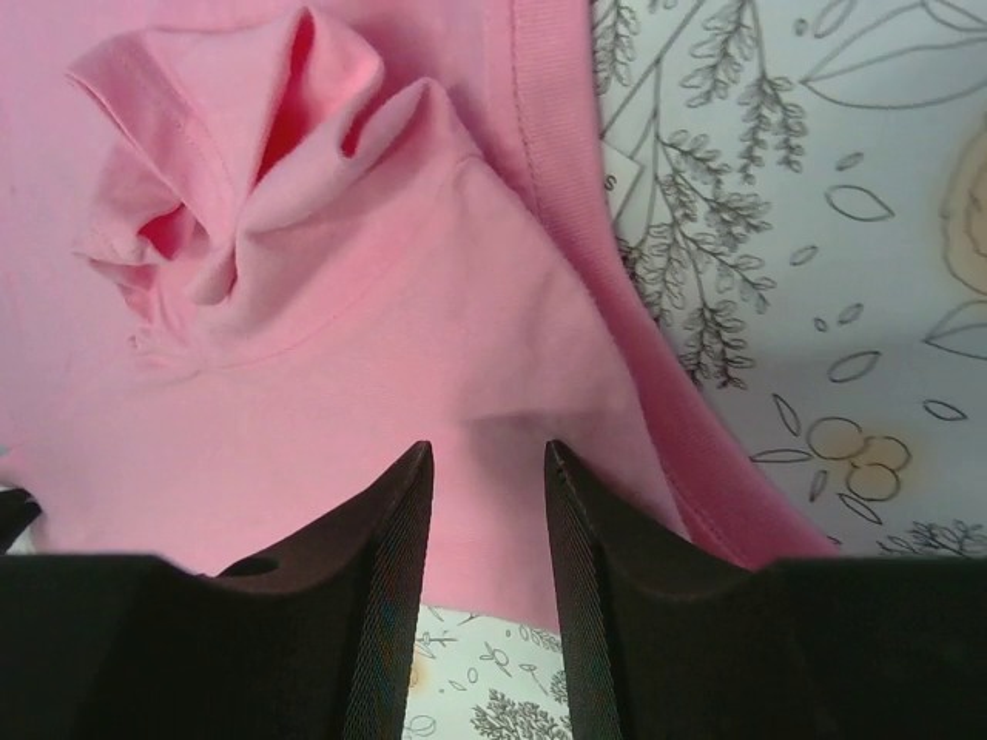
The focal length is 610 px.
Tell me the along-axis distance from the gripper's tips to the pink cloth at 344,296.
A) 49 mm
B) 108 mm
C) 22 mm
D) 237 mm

A)

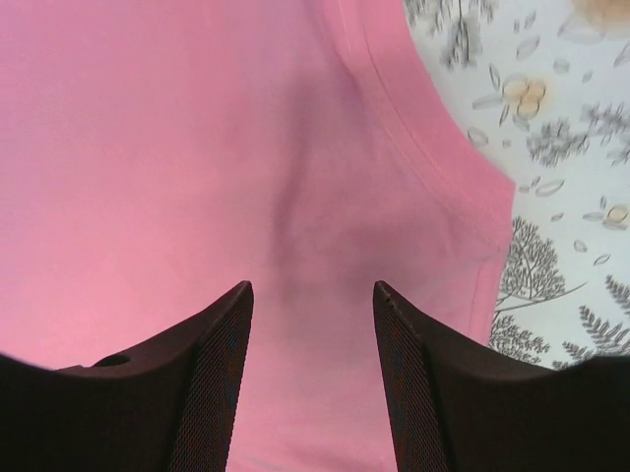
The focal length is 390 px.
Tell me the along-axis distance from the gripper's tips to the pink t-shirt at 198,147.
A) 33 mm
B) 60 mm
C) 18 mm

B)

